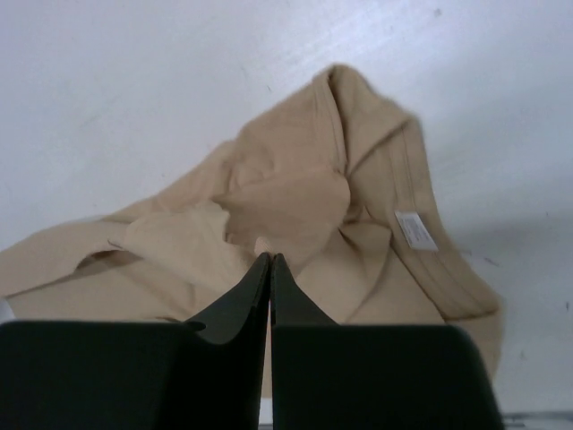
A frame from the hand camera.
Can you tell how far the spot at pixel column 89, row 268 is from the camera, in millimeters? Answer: 431
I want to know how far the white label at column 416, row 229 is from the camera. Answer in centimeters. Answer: 24.3
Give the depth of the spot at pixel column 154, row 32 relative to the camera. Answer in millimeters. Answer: 302
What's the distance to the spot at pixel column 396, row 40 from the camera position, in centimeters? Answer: 23.0
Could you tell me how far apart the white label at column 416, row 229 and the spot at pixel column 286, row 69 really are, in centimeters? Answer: 15.2
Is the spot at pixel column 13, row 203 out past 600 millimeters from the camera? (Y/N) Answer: N.
